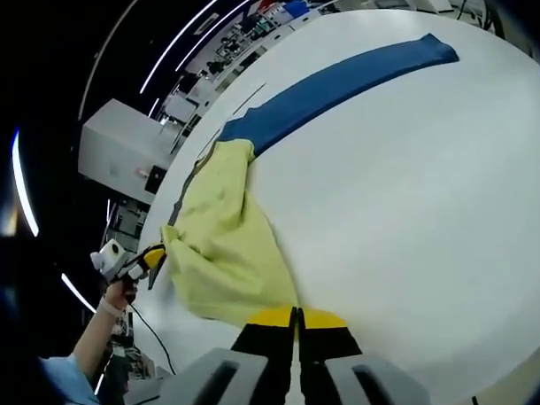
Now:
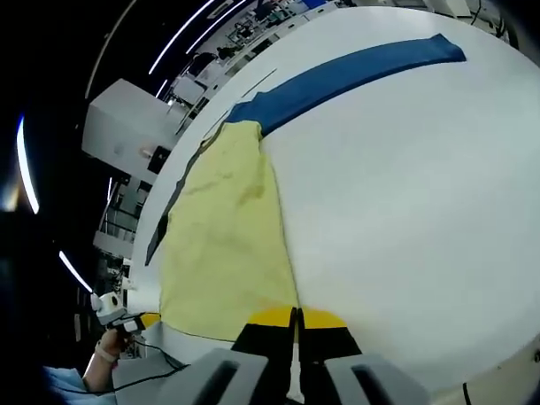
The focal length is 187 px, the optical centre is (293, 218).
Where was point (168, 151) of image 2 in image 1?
[164, 170]
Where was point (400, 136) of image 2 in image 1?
[398, 148]
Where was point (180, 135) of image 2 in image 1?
[174, 153]
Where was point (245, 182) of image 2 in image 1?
[242, 204]
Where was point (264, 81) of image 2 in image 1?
[254, 96]
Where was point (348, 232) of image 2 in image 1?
[350, 254]
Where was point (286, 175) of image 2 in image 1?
[282, 196]
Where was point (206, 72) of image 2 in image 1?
[197, 88]
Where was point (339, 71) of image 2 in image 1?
[329, 81]
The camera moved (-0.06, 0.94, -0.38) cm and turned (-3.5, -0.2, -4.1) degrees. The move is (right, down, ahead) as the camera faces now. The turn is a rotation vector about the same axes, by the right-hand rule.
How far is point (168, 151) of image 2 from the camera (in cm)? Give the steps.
Same point in image 1: (164, 170)
Lens distortion: too large to triangulate
Estimated depth ~ 214.2 cm
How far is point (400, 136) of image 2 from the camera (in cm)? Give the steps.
Same point in image 1: (398, 148)
Lens distortion: too large to triangulate
Estimated depth ~ 11.3 cm
